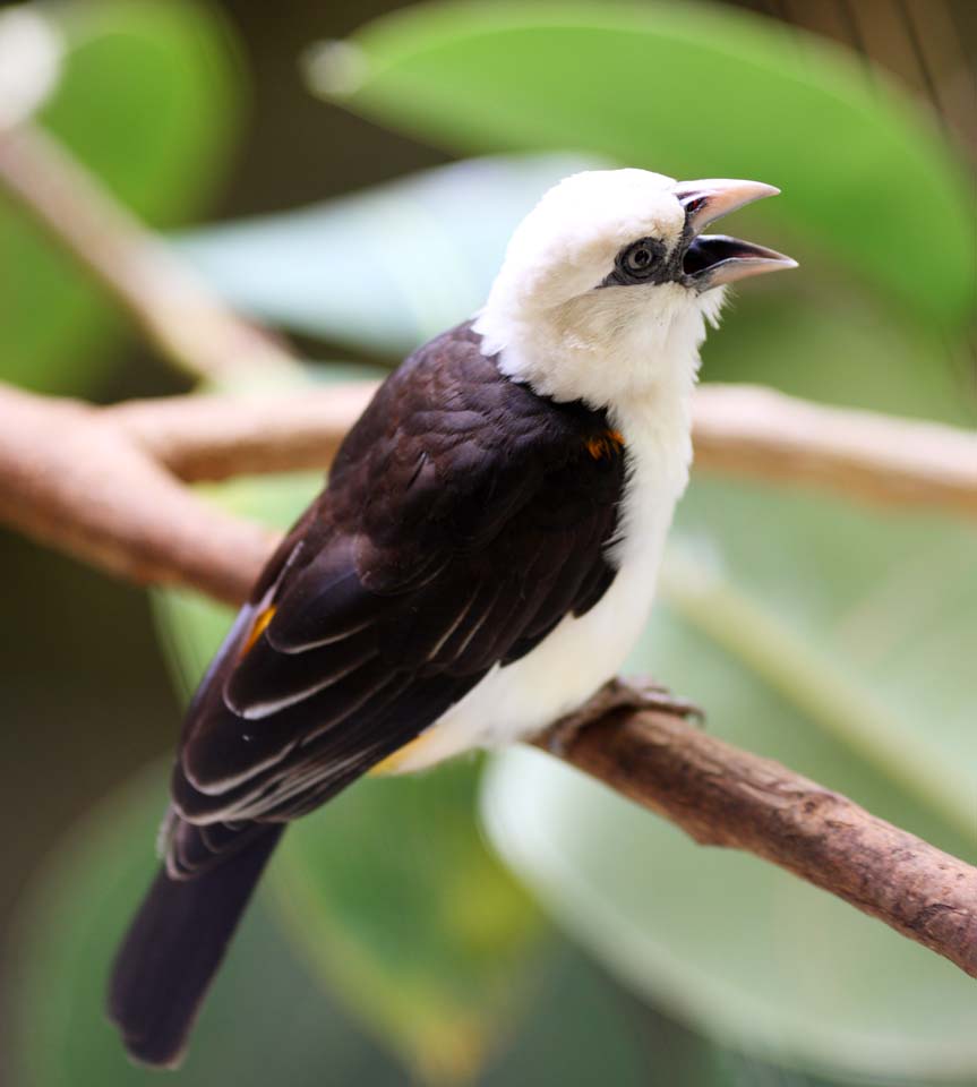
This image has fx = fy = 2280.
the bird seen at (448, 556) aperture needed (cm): 5.8
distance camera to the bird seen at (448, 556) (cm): 38.1
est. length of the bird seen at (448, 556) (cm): 17.5
